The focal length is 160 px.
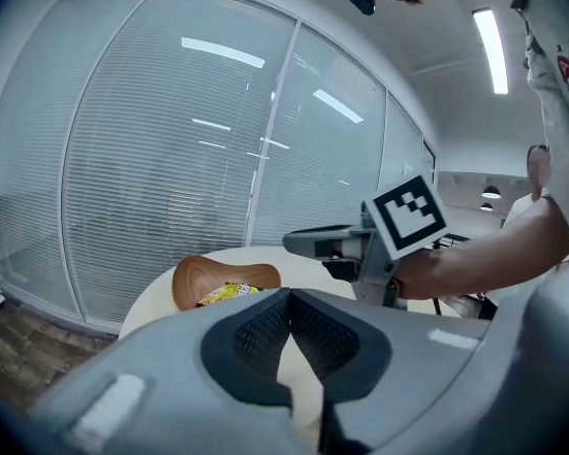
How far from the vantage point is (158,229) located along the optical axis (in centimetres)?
65.6

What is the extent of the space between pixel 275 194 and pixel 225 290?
639mm

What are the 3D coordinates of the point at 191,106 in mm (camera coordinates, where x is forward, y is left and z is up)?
(571, 465, 585)

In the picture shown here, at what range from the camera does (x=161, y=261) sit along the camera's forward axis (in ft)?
2.275

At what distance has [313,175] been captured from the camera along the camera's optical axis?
949 mm

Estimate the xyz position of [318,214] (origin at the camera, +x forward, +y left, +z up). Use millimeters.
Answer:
(1035, -231, 90)

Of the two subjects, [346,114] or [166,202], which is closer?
[166,202]

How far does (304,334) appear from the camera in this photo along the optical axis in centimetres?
8.9

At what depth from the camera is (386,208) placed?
0.400ft

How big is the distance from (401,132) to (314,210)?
4.995 feet

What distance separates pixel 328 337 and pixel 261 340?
0.034 m

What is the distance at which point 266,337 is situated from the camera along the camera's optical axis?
77 mm

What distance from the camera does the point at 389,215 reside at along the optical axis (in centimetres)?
12.1

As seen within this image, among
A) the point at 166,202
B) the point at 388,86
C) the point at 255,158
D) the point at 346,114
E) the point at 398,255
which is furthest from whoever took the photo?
the point at 388,86

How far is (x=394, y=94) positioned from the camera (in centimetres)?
114.1

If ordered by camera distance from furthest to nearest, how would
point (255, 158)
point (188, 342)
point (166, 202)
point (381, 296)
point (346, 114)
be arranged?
point (346, 114) > point (255, 158) > point (166, 202) > point (381, 296) > point (188, 342)

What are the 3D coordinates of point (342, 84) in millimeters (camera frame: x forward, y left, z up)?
(870, -446, 1096)

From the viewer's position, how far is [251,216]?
0.839 meters

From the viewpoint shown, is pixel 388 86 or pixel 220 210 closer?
pixel 220 210

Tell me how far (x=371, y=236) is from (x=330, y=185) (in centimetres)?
97.1

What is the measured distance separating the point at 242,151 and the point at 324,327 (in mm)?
841

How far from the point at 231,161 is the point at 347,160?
2.684ft

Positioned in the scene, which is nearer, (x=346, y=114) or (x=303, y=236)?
(x=303, y=236)
